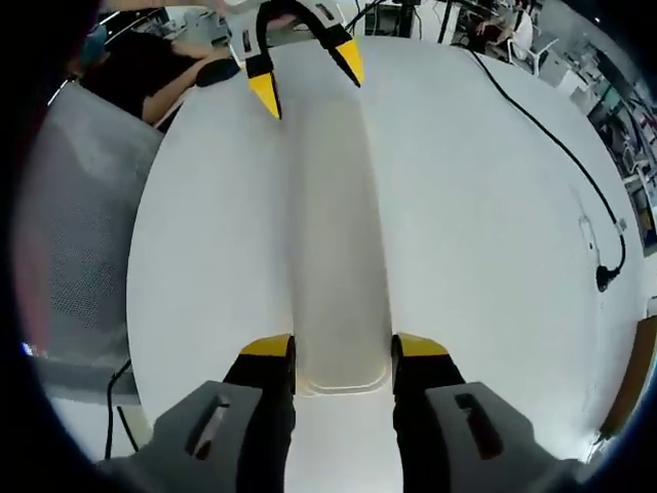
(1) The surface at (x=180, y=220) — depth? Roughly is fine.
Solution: 18 cm.
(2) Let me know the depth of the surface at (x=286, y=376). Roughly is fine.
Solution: That's 7 cm.
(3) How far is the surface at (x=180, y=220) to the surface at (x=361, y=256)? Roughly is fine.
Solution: It's about 18 cm.
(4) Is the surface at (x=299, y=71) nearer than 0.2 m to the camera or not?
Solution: No.
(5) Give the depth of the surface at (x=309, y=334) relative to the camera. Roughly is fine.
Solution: The surface at (x=309, y=334) sits about 11 cm away.
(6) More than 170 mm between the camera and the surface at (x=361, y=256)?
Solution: No.
